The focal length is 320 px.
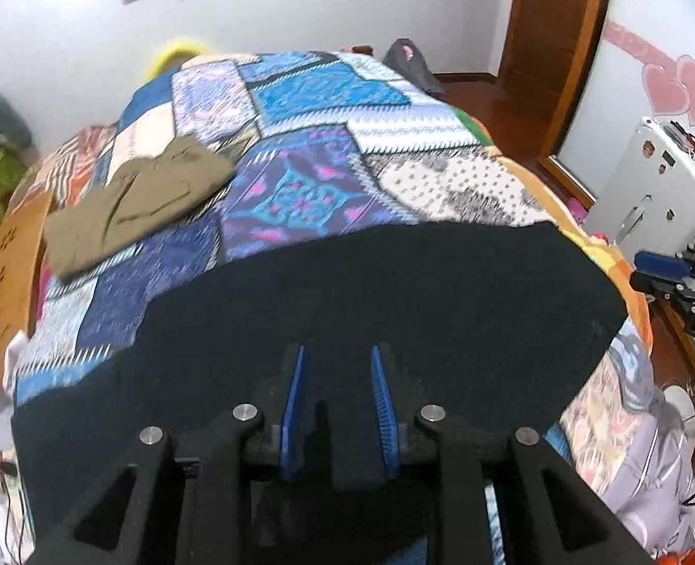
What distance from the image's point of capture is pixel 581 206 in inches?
43.54

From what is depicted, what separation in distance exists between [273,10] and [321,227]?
59.87 inches

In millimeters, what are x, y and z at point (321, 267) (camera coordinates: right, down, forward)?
(-20, -12, 240)

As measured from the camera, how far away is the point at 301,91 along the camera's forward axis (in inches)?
21.07

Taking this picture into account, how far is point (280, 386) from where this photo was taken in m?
0.09

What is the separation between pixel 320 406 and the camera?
17.6cm

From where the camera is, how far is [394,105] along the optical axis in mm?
483

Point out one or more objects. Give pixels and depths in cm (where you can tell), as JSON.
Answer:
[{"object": "patchwork bedspread", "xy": [318, 165], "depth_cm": 38.9}, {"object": "brown cardboard sheet", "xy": [1, 283]}, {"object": "white case", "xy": [655, 185]}]

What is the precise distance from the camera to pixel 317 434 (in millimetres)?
165

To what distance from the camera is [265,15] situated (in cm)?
108.0

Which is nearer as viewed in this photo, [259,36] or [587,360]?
[587,360]

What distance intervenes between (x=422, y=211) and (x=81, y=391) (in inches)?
15.67

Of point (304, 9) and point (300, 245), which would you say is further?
point (304, 9)

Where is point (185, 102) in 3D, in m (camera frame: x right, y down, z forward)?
(-0.356, -0.396, 0.542)

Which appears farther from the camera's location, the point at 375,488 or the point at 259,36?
the point at 259,36

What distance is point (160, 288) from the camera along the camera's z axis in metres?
0.31

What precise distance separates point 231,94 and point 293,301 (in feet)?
1.89

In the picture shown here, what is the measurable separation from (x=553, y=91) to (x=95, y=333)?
2349 millimetres
